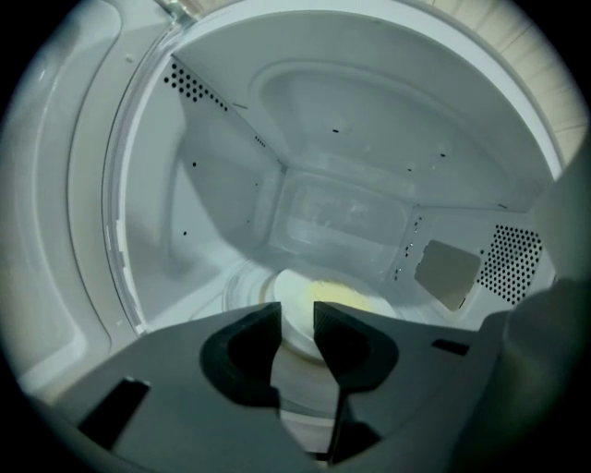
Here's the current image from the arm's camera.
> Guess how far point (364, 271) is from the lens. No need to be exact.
28 centimetres.
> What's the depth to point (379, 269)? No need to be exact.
27 centimetres.
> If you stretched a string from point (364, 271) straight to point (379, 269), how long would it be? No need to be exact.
3 centimetres.
